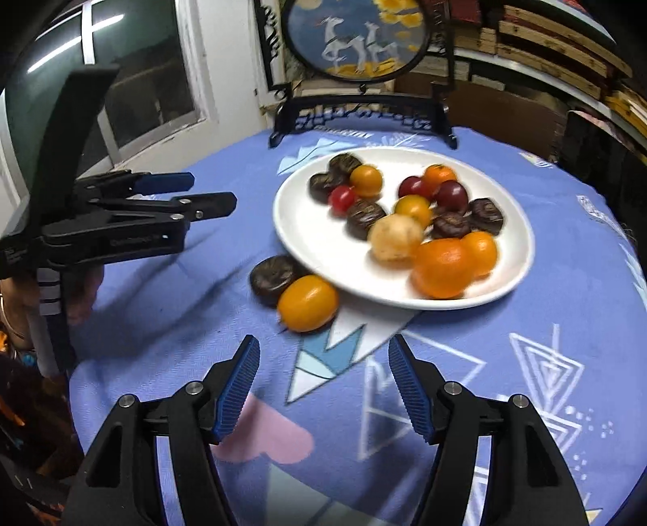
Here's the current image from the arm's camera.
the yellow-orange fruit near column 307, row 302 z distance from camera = 15.2 centimetres
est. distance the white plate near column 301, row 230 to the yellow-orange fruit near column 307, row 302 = 9.0 centimetres
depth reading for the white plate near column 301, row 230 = 22.1 centimetres
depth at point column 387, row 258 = 18.4 centimetres
